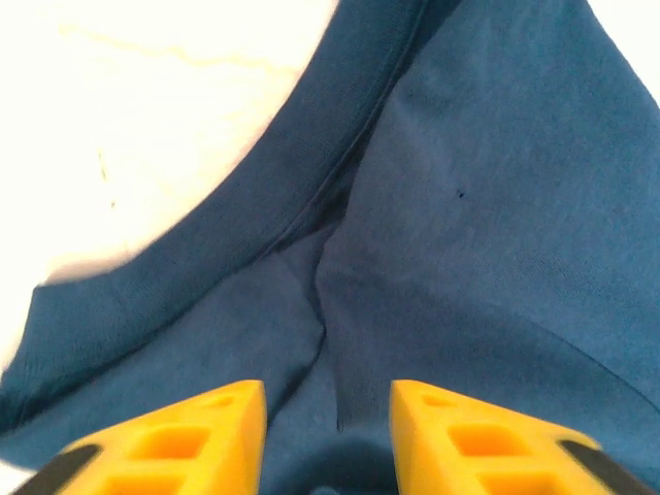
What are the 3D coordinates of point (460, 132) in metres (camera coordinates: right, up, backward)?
(0.042, 0.036, -0.125)

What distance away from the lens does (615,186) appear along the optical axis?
13.1 cm

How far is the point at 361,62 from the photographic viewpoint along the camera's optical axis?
0.118 metres

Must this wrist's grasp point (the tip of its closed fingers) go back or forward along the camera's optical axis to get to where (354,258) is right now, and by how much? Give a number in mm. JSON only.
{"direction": "forward", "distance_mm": 32}

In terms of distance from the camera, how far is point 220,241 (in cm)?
12.2

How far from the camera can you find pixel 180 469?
0.057 m

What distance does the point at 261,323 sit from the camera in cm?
12.4

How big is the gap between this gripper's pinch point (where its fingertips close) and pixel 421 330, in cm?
4.7

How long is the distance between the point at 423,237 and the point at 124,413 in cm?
10.3

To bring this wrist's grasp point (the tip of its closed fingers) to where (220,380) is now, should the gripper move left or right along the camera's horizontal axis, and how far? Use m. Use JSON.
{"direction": "left", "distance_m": 0.032}

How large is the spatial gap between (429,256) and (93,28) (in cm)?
11.4

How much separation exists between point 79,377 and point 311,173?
93 millimetres

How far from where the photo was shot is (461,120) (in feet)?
0.409

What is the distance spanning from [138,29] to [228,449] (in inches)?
4.24

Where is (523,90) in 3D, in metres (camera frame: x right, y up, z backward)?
(0.063, 0.050, -0.127)

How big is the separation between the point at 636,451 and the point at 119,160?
200 millimetres

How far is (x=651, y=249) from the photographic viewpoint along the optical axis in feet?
0.446

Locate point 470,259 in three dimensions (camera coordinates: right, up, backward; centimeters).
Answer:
(4.6, -0.3, -12.7)

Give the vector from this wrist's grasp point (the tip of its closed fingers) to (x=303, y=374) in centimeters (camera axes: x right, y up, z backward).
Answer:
(-0.7, -0.5, -3.6)

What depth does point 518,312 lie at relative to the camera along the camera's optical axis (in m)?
0.132

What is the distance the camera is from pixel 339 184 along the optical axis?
0.125 metres

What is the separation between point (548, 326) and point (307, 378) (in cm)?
8.2
